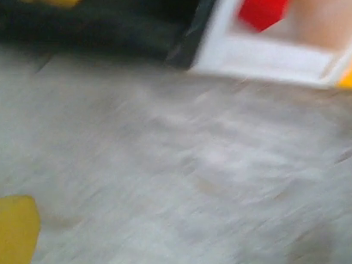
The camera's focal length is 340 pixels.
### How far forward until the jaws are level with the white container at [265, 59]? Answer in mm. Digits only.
142

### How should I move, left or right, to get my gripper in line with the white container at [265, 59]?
right

